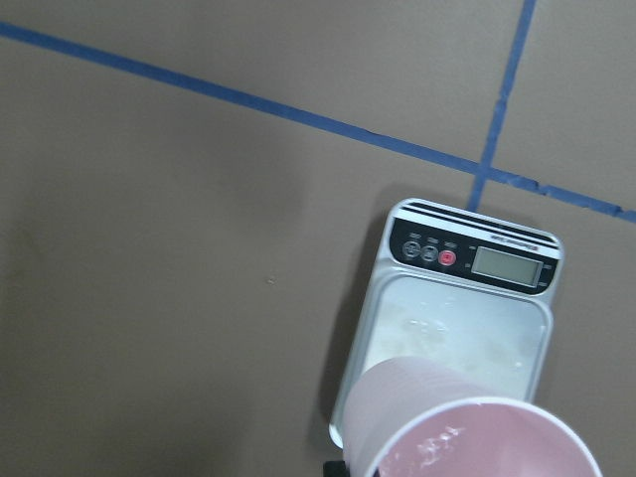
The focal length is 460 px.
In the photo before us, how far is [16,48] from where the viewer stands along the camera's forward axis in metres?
0.331

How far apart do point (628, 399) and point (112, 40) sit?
1.711 ft

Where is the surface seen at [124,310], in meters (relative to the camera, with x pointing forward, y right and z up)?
(0.356, -0.149, -0.053)

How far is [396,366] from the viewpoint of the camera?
228 millimetres

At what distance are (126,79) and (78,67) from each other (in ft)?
0.115

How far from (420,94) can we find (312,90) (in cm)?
8.6

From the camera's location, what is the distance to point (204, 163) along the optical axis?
1.155 ft

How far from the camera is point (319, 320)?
373 millimetres

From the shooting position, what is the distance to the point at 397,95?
0.363m

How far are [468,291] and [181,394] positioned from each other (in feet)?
0.780

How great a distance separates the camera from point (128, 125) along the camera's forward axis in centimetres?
34.4

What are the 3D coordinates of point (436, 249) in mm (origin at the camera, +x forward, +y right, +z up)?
(358, 91, -7)

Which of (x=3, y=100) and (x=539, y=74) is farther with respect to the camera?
(x=539, y=74)

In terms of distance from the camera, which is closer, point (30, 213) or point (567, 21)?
point (30, 213)

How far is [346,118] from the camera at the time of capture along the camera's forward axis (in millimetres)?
360

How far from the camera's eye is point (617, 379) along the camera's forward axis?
40.7cm

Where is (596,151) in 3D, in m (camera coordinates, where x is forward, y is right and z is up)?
(0.385, 0.232, 0.075)

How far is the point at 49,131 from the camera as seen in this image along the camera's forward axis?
1.110ft

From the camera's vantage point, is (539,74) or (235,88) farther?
(539,74)

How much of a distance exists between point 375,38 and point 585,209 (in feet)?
0.739

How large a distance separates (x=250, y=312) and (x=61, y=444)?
180 millimetres
